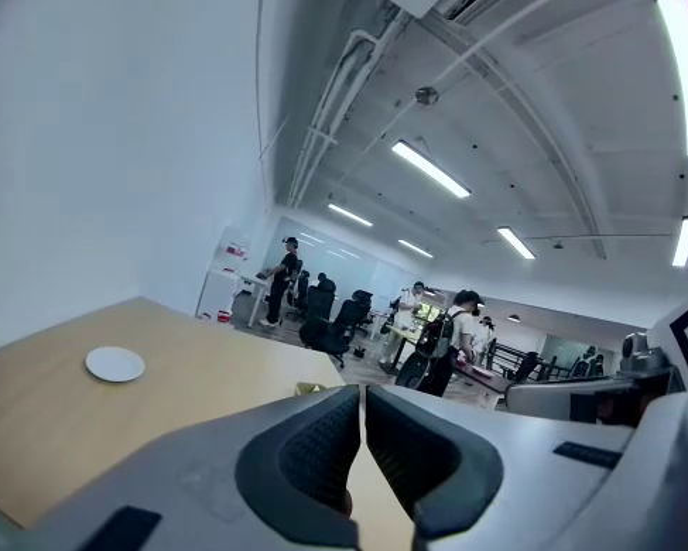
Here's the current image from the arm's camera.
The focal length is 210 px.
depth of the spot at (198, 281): 1.657 metres
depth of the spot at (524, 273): 3.644 metres
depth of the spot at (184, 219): 1.032 metres
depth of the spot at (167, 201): 0.796 metres
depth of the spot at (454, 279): 4.736 metres
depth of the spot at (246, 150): 1.512 metres
